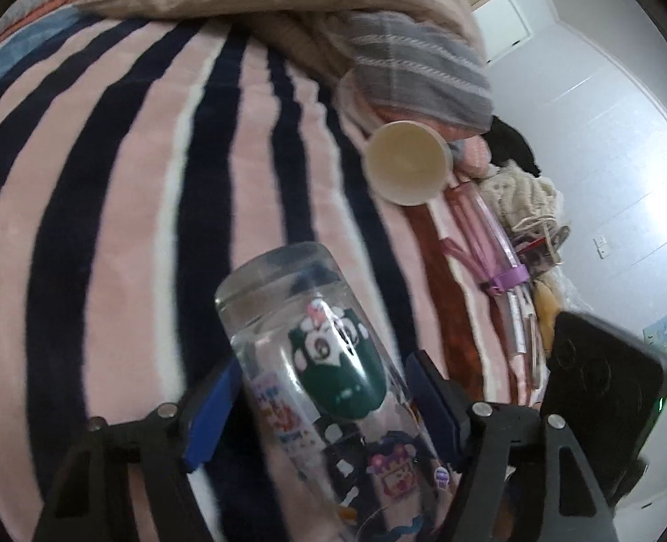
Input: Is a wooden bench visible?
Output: no
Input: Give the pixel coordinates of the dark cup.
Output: not visible
